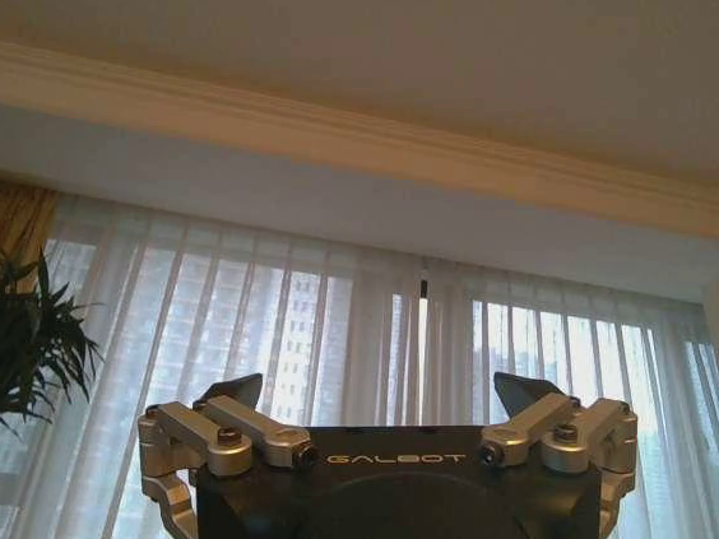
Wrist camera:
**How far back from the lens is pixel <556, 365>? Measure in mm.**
2717 millimeters

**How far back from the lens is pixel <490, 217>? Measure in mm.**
2118 millimeters

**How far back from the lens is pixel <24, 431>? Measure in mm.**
2106 millimeters

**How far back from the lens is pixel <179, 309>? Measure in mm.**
2412 millimeters

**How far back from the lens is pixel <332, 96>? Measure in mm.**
1845 millimeters

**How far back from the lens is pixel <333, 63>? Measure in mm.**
1698 millimeters

